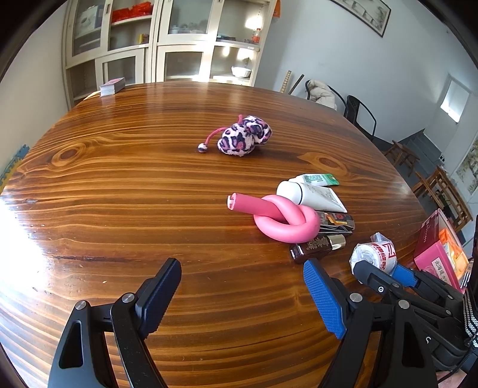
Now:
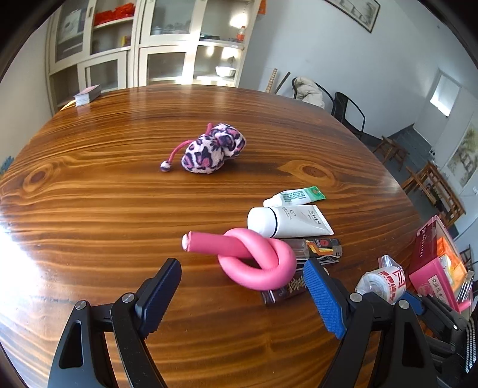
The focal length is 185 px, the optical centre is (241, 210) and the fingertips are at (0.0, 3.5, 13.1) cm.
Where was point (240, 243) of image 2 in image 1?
[274, 205]
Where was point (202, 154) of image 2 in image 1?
[237, 138]
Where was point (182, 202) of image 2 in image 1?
[219, 177]
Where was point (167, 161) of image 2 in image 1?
[204, 143]
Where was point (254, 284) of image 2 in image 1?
[284, 237]
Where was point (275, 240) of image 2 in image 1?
[302, 205]
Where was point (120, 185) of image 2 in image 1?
[160, 161]
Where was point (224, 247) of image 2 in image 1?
[261, 208]
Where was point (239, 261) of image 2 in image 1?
[272, 219]
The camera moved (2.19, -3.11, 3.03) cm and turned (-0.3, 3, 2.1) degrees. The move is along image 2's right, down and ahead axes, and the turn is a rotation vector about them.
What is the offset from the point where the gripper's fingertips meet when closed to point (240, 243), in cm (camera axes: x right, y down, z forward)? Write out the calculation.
Same point in image 1: (274, 205)
Lens distortion: small
With the camera's turn undone = (274, 205) rotated by (0.3, -3, -2.1) degrees = (264, 203)
Parallax in y = 203 - 243 = -40 px
Pixels from centre = 203 - 210 = -7 px
Depth = (focal length * move down - pixels from centre * move ahead) / parallax = (185 * (-3.11) - (-7) * 3.03) / (-40) = (-575.35 - (-21.21)) / (-40) = -554.14 / (-40) = 13.9 cm
Right of the camera = (x - centre x) * depth / focal length = (240 - 241) * 13.9 / 185 = -0.1 cm
Down from the camera = (y - centre y) * depth / focal length = (243 - 210) * 13.9 / 185 = 2.5 cm
Offset = (right, down, depth) - fingertips = (-0.1, 2.5, 13.9) - (0.0, 3.5, 13.1) = (-0.1, -1.0, 0.8) cm
Between the fingers? maybe
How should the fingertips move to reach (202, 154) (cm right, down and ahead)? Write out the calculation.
Same point in image 1: (237, 138)
Lens distortion: small
With the camera's turn undone = (237, 138) rotated by (0.3, -3, -2.1) degrees = (225, 137)
Parallax in x = 225 - 202 = 23 px
Pixels from centre = 225 - 241 = -16 px
Depth = (focal length * move right - pixels from centre * move ahead) / parallax = (185 * 2.19 - (-16) * 3.03) / 23 = (405.15 - (-48.48)) / 23 = 453.63 / 23 = 19.7 cm
Right of the camera: about -4.5 cm
Down from the camera: about -6.3 cm
Offset = (right, down, depth) - fingertips = (-4.5, -6.3, 19.7) - (0.0, 3.5, 13.1) = (-4.5, -9.8, 6.6) cm
Between the fingers? no
